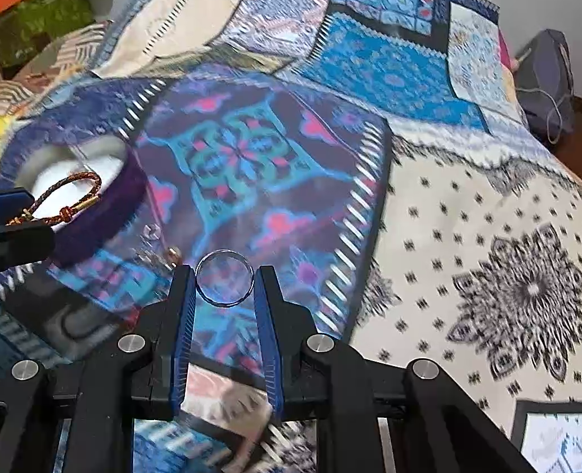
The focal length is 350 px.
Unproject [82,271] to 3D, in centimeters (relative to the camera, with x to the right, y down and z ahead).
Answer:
(-13.5, 2.7, 19.9)

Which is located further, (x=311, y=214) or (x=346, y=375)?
(x=311, y=214)

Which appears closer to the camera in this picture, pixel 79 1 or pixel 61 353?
pixel 61 353

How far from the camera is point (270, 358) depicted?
0.086m

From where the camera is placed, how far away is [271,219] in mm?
220

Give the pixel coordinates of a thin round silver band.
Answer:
(223, 277)

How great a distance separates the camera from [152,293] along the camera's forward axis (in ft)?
0.648

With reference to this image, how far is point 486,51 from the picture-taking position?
49.7cm

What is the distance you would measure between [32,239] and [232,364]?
4.64 inches

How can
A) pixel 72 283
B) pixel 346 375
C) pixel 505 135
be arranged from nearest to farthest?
1. pixel 346 375
2. pixel 72 283
3. pixel 505 135

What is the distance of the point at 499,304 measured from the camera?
16.7 centimetres

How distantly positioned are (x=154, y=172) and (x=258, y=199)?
0.086 meters

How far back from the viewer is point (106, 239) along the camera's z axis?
215mm

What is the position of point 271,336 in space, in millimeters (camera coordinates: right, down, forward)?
(-4, 26, 89)

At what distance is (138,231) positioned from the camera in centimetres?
22.1

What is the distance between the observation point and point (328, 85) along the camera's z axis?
36.8cm

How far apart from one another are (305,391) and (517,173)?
0.251 metres

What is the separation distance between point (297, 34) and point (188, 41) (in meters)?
0.183
